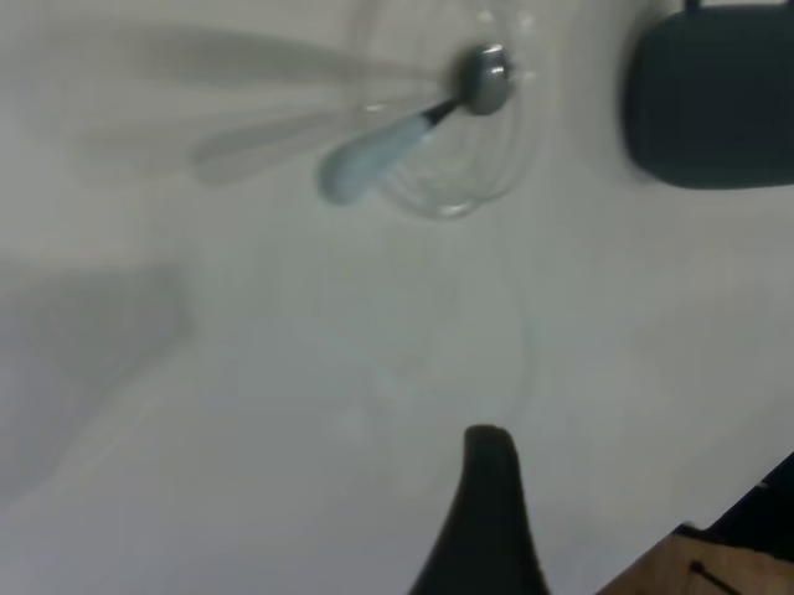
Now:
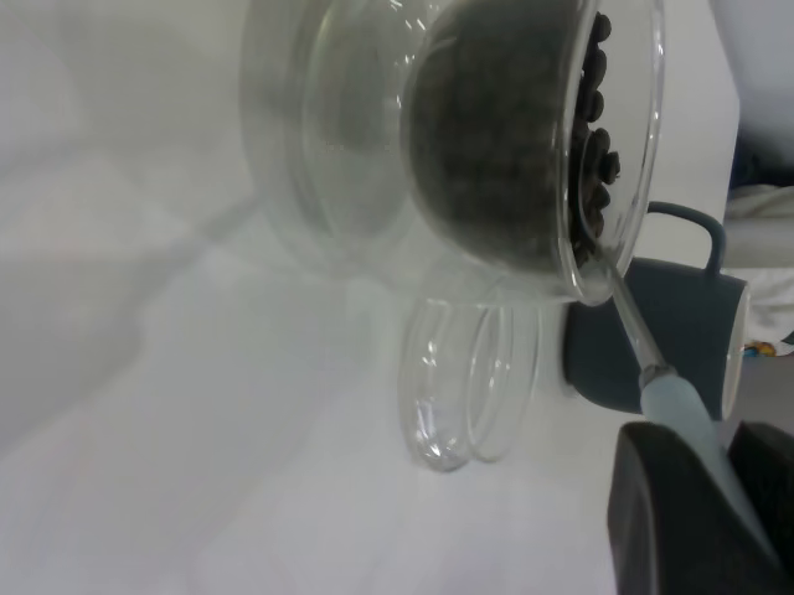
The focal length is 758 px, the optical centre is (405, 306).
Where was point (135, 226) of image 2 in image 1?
out of view
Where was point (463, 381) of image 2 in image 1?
[471, 131]
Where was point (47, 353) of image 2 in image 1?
out of view
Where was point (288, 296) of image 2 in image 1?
out of view
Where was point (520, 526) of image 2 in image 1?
[587, 316]
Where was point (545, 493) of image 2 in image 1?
[622, 288]
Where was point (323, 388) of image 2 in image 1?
[255, 102]
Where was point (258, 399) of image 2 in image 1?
[161, 97]
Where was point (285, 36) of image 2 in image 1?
out of view
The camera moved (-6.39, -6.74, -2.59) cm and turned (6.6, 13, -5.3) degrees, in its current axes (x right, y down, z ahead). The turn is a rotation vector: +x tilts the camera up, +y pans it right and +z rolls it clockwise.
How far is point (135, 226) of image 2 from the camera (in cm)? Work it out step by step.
In image 1: out of view, so can't triangulate
Depth by eye: about 17.1 cm
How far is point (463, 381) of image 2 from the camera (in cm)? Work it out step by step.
In image 1: (471, 131)
Lens distortion: small
With the camera's turn undone = (471, 131) rotated by (-6.6, -13, 5.3) degrees = (310, 219)
Parallax in y = 219 - 381 = -162 px
Pixels from centre = 219 - 306 = -87 px
Depth = (focal length * move down - pixels from centre * move ahead) / parallax = (758 * (-6.74) - (-87) * (-2.59)) / (-162) = (-5108.92 - 225.33) / (-162) = -5334.25 / (-162) = 32.9 cm
